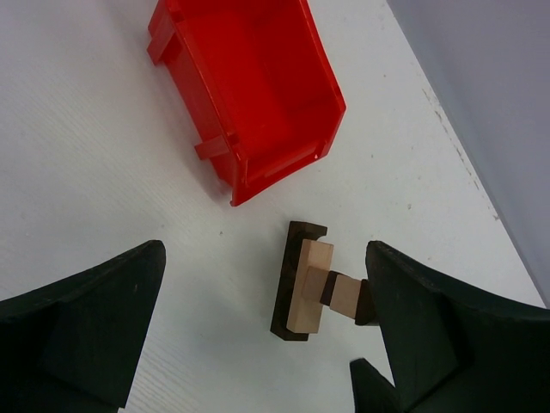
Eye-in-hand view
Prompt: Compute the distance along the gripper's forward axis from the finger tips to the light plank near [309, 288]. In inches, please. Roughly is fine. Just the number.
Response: 3

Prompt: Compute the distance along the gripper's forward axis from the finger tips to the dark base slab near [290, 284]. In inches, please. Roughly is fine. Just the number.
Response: 4

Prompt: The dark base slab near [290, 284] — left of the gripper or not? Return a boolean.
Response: False

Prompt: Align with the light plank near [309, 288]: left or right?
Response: right

